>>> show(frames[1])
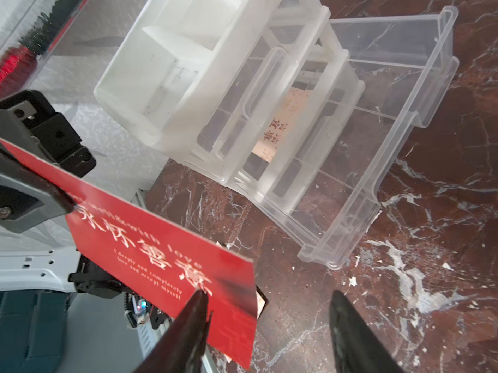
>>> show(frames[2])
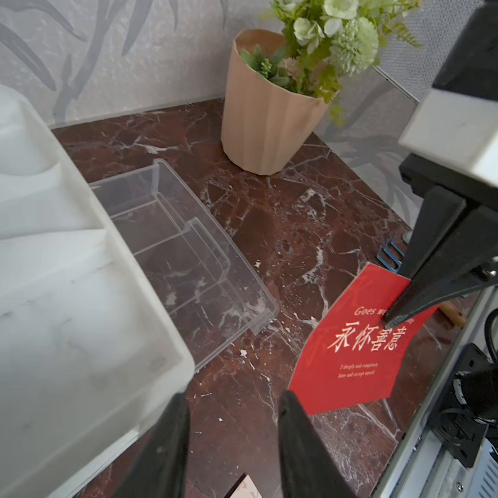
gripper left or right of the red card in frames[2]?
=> left
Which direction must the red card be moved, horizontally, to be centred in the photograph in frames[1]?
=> right
